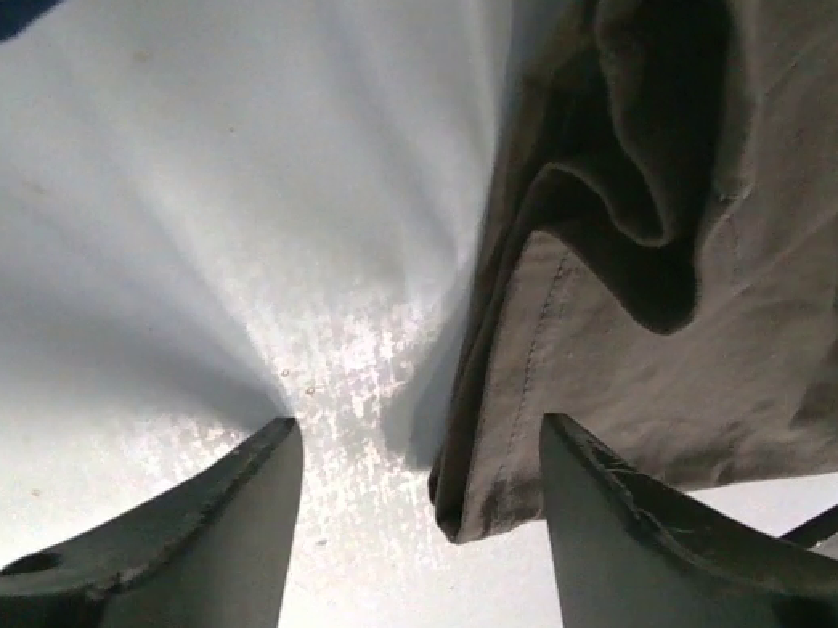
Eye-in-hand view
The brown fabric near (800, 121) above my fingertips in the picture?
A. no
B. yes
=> B
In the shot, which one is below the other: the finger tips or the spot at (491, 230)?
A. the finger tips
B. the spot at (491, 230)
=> A
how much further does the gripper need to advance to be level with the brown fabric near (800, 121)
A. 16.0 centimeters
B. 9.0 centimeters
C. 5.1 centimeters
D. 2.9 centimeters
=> C
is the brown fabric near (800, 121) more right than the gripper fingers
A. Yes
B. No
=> A
